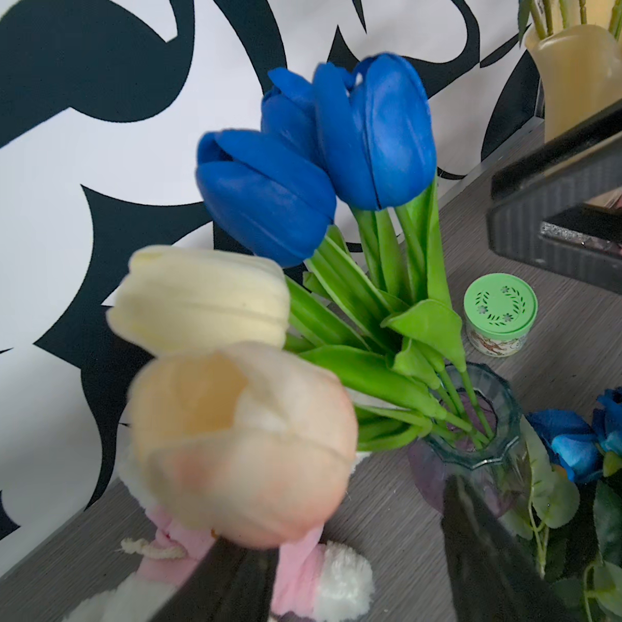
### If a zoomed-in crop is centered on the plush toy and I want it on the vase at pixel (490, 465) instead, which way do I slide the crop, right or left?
Right.

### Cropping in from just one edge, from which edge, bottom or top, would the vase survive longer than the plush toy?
Bottom.

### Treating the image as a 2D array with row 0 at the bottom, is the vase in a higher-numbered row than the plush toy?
Yes.

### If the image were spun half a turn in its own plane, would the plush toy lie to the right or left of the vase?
Right.

